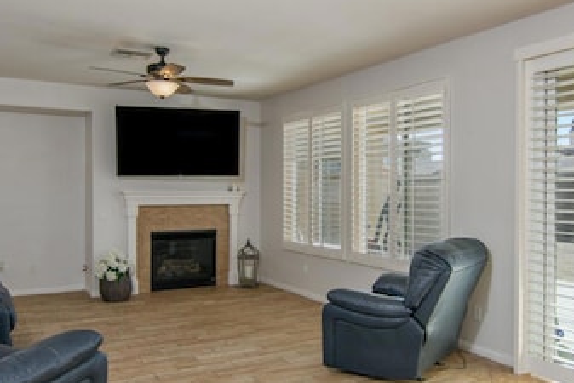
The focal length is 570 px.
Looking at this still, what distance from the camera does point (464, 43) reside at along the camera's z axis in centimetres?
475

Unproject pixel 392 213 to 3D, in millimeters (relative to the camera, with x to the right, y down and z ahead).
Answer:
(1069, 220, 5573)

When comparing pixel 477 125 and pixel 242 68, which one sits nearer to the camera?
pixel 477 125

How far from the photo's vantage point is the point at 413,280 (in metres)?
3.95

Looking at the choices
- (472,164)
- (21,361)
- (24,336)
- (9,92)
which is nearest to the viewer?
(21,361)

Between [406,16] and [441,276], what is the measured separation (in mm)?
1963

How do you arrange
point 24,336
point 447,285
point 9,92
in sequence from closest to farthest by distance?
point 447,285
point 24,336
point 9,92

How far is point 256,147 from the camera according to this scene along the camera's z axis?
28.0 ft

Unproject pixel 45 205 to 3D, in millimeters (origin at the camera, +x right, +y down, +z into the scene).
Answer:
(-3196, 182, 7916)

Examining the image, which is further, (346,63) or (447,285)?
(346,63)

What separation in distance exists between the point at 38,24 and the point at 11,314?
235 cm

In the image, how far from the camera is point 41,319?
640cm

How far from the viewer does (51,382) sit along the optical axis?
2795 mm

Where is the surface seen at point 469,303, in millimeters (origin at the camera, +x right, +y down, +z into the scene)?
(1559, 956, 4677)

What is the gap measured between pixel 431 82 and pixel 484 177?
1.09m

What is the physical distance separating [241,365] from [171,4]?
2798 mm

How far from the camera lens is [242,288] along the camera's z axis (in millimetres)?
8073

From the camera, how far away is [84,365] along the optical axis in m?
2.97

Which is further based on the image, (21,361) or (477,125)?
(477,125)

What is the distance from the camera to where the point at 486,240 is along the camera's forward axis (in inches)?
177

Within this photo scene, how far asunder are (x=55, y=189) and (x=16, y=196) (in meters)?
0.47

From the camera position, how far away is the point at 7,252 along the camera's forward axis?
772cm

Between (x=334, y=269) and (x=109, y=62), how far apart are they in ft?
11.0
